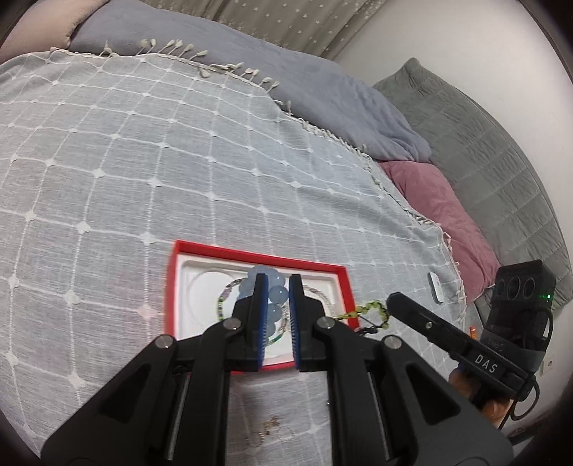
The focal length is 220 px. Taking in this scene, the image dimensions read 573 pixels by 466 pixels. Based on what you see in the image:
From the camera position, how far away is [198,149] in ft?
0.950

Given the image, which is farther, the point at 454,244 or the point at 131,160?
the point at 454,244

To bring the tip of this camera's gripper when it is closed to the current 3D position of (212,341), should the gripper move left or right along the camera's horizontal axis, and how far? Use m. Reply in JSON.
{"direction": "left", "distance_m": 0.023}

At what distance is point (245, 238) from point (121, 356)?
0.597 feet

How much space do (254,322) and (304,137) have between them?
1.465ft

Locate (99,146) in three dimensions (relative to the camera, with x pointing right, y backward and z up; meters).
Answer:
(-0.220, -0.194, 0.098)

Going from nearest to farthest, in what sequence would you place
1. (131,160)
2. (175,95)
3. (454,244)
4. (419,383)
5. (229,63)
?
1. (419,383)
2. (131,160)
3. (175,95)
4. (229,63)
5. (454,244)

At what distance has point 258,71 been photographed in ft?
1.517

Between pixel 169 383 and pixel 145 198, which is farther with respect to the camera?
pixel 145 198

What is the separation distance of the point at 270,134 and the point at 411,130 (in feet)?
2.806

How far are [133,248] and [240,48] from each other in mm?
714

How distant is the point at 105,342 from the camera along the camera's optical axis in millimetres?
116

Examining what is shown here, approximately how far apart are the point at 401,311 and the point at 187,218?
0.218 m

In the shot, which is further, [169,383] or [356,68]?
[356,68]

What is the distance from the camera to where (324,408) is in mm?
178

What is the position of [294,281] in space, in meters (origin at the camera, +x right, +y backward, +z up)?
(0.009, -0.110, -0.028)

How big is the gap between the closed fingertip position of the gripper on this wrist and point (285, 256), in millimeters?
141

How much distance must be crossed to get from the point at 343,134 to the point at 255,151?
0.415 metres

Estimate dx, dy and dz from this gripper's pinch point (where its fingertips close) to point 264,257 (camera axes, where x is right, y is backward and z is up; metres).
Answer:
(-0.010, -0.053, 0.009)

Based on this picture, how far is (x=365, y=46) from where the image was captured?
1.470 metres

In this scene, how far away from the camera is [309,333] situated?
0.248 feet

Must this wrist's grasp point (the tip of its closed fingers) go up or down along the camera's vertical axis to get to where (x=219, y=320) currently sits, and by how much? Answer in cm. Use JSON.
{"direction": "down", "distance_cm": 3.5}

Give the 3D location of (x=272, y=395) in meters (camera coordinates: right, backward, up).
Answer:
(-0.004, -0.166, -0.161)

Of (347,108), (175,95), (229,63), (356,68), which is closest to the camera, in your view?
(175,95)

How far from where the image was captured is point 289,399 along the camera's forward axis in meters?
0.169

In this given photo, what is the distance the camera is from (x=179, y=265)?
0.487 ft

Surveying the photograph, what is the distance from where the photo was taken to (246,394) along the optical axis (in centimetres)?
15.6
